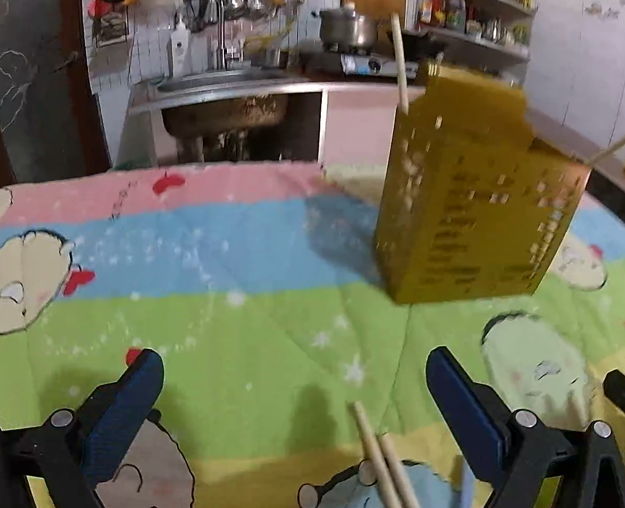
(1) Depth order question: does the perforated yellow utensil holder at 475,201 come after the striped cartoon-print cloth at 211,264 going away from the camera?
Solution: nope
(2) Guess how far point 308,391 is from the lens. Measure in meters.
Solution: approx. 0.171 m
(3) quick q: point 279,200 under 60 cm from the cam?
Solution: yep
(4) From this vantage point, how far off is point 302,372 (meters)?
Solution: approx. 0.180 m
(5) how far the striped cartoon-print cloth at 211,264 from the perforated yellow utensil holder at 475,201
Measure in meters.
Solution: approx. 0.194 m
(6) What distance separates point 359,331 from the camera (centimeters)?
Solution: approx. 20.5 cm
